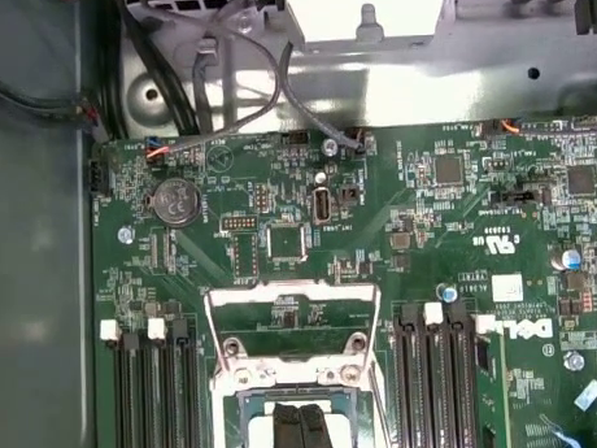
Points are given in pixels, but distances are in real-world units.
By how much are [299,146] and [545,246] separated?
4.63 inches

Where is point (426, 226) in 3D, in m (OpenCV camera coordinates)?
(0.057, 0.001, 0.232)

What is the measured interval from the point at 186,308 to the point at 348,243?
0.078 meters

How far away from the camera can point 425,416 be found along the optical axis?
226mm

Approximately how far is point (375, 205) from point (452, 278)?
4.6 cm

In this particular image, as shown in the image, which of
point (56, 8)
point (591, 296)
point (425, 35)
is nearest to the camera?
point (425, 35)

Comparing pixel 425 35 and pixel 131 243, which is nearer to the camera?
pixel 425 35

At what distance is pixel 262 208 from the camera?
232mm

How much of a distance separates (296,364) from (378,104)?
126 millimetres

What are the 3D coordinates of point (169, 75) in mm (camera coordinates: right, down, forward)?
(-63, -72, 244)

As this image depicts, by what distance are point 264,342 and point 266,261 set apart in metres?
0.036

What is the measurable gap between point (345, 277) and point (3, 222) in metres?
0.138

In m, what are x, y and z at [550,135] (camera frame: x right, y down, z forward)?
(0.112, -0.040, 0.233)

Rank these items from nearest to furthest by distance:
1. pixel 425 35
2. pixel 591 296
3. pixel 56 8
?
pixel 425 35 < pixel 56 8 < pixel 591 296

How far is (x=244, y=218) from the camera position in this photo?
0.231 m

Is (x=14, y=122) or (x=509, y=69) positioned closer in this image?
(x=14, y=122)

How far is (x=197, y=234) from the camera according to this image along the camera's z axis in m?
0.231

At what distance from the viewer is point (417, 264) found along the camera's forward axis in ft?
0.759

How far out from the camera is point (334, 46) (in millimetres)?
158

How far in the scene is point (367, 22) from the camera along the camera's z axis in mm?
152

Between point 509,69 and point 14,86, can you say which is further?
point 509,69

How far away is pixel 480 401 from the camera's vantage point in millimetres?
220

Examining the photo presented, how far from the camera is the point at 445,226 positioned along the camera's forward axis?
232 mm
